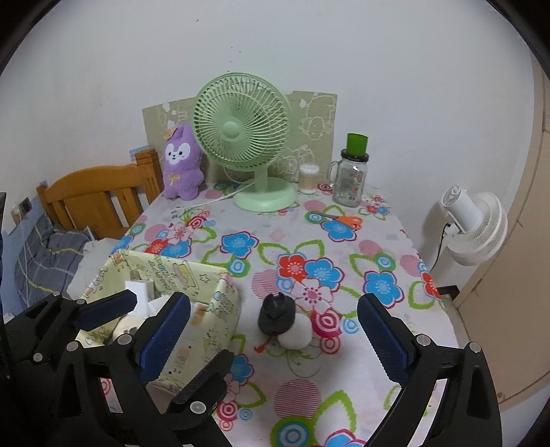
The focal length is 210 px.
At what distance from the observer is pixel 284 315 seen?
0.904 ft

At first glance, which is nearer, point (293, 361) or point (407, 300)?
point (293, 361)

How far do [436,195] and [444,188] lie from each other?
0.152ft

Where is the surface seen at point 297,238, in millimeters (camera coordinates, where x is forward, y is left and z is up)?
(435, -51, -7)

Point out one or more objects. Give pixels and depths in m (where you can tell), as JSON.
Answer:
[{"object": "floral cloth", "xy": [343, 395], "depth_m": 0.198}, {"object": "purple plush", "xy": [182, 165], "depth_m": 0.523}, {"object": "glass jar", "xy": [350, 179]}, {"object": "green fan", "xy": [242, 137], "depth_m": 0.365}]

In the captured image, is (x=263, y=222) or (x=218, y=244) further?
(x=263, y=222)

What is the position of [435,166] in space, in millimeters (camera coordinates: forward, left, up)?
(557, -572, 245)

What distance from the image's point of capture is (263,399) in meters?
0.201

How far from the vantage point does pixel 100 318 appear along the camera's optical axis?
0.102 meters

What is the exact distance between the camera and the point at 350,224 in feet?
1.550

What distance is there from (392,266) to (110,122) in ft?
3.105

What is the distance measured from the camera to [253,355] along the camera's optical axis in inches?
9.81

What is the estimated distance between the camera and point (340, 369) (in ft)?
0.745

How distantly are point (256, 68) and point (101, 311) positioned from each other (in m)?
0.607

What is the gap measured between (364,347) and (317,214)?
0.329 metres

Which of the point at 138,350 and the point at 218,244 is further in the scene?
the point at 218,244

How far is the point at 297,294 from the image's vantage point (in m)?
0.324

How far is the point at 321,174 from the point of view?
0.629m
